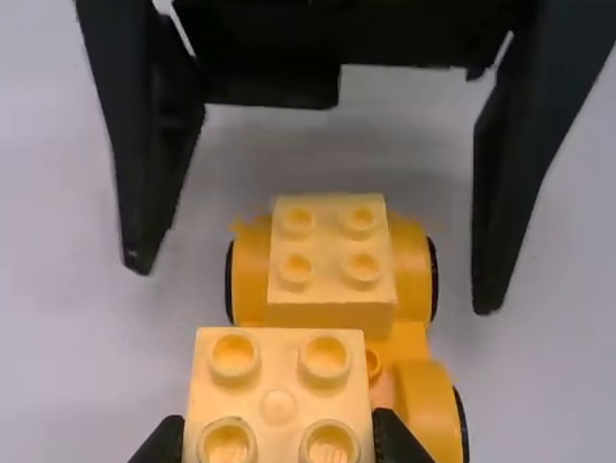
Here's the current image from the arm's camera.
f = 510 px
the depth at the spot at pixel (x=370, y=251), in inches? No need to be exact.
5 inches
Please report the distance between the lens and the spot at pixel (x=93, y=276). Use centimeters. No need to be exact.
18 centimeters
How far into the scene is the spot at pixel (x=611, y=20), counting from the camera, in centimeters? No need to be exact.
12 centimeters
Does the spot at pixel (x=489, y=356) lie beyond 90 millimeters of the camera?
yes
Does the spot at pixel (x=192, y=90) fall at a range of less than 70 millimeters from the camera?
no
